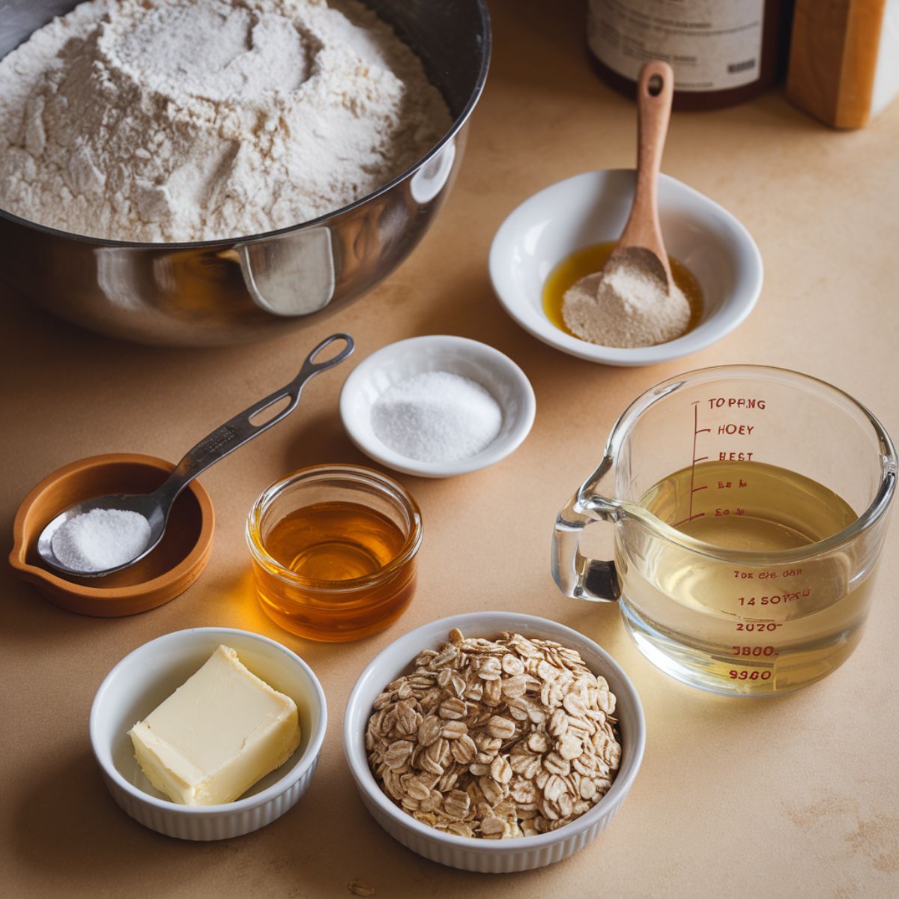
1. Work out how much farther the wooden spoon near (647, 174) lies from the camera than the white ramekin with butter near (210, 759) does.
7.5 in
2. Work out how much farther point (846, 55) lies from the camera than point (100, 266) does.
7.4 in
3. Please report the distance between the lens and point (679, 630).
28.2 in
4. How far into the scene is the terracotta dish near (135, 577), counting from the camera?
30.5 in
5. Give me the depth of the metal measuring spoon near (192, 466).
30.8 in
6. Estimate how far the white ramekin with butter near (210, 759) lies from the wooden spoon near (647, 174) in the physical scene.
13.9 in
